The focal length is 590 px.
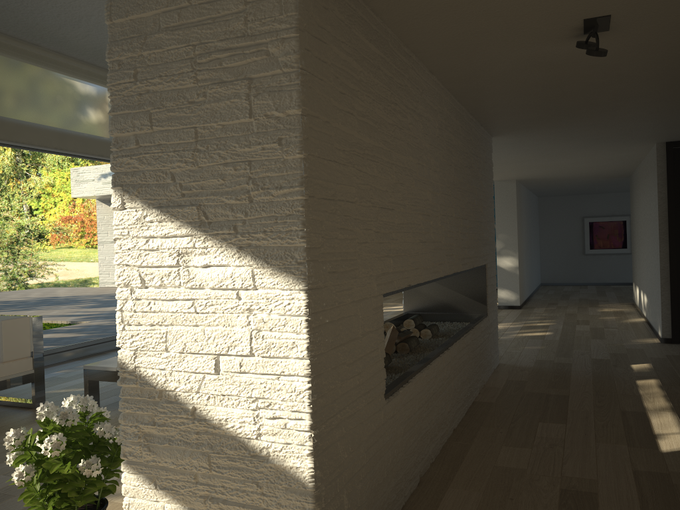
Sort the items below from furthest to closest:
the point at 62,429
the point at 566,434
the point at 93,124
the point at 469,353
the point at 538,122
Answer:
1. the point at 93,124
2. the point at 538,122
3. the point at 469,353
4. the point at 566,434
5. the point at 62,429

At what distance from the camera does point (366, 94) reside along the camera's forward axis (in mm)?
2132

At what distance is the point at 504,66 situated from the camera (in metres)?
3.00

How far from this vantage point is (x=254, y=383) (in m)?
1.71

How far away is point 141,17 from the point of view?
6.09ft

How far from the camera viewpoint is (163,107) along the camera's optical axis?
182cm

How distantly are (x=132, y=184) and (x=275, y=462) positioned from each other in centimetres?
96

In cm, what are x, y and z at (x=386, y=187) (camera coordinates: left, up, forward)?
(-19, 24, 233)

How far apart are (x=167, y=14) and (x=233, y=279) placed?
0.84 m

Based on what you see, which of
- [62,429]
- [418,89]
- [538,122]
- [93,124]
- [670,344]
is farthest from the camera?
[93,124]

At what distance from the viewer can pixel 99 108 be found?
20.6 ft

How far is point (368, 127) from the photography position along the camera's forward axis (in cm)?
214

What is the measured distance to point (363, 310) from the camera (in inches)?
80.2

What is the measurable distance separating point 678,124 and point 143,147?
4.51 m

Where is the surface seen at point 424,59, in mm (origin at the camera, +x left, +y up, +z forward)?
(-405, 905, 2836)

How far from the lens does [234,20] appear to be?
5.61 feet

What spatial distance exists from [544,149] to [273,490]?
507cm

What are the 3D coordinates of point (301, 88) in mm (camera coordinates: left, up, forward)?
(106, 442, 1640)

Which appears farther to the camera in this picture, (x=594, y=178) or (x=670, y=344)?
(x=594, y=178)

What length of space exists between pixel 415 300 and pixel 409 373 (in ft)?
7.35

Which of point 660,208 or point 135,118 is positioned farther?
point 660,208

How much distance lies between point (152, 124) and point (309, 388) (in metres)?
0.95

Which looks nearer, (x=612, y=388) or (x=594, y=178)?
(x=612, y=388)
